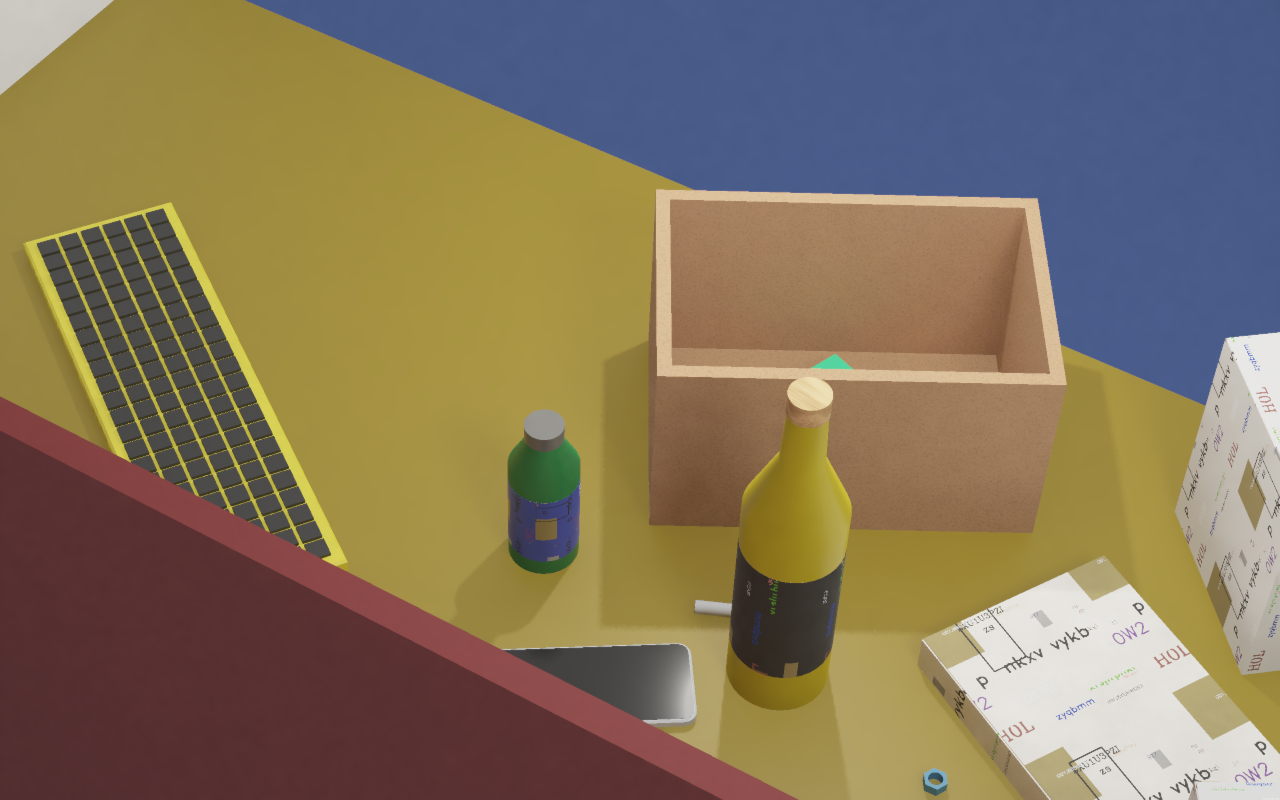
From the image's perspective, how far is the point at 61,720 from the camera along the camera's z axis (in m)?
1.610

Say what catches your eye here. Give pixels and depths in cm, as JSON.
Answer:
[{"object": "bottle", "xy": [543, 496], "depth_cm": 184.6}, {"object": "nut", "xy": [937, 776], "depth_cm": 179.4}]

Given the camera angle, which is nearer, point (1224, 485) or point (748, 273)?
point (1224, 485)

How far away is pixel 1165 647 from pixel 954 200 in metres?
0.385

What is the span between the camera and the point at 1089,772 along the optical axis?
1.768m

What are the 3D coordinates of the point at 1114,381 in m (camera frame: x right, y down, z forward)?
(0.392, -0.015, 2.070)

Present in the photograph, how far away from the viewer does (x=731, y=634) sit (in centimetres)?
181.6

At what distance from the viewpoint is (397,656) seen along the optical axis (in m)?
1.329

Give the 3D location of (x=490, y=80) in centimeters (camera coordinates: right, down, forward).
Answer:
(-20.3, -43.4, 340.4)

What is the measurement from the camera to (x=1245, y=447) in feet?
5.951

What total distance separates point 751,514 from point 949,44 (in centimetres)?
190.3

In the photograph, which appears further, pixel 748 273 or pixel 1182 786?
pixel 748 273

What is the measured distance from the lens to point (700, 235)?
198.1 cm

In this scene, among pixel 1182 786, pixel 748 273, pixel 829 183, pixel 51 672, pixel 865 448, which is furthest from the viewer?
pixel 829 183

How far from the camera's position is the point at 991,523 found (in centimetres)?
194.8

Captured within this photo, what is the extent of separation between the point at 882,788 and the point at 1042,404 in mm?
306

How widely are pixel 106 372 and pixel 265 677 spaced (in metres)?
0.657

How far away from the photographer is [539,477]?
6.030 feet
